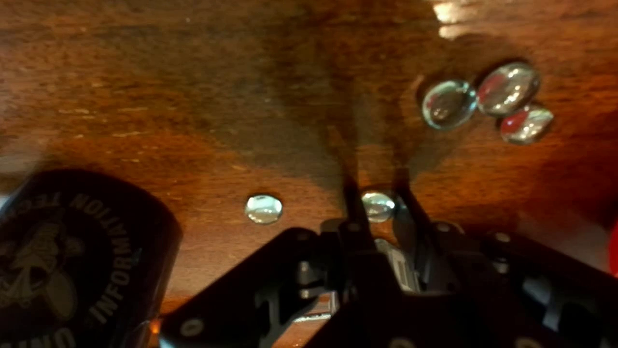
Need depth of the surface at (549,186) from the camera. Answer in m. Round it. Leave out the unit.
0.17

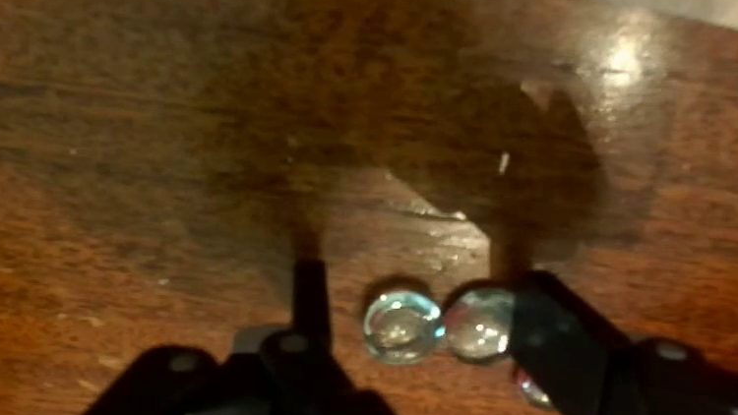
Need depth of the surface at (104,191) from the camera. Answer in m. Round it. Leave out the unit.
0.16

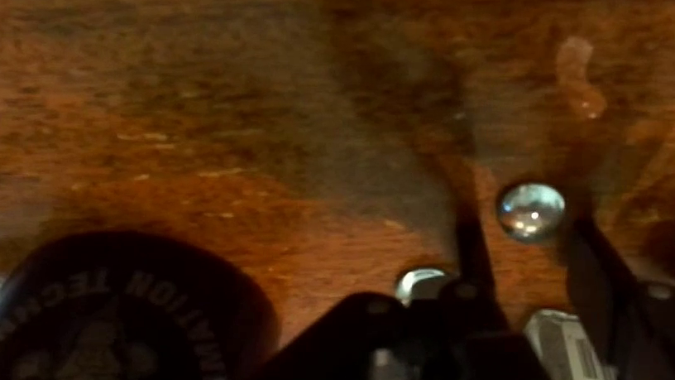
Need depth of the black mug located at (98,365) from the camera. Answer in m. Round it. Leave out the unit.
0.14

